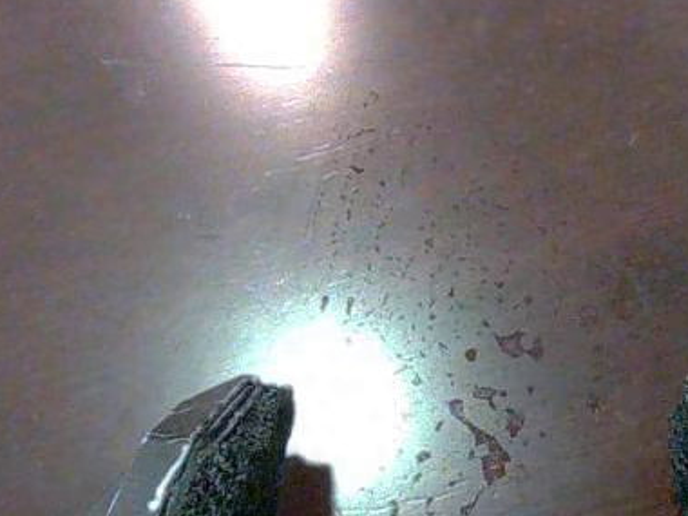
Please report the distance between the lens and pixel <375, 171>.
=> The depth is 157 mm.
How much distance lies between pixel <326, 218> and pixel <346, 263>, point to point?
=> Just about 12 mm.
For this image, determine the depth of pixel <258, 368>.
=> Looks like 134 mm.
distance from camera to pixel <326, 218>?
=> It's about 151 mm away.
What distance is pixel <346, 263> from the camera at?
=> Roughly 144 mm from the viewpoint.
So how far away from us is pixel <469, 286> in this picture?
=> 135 mm, roughly.
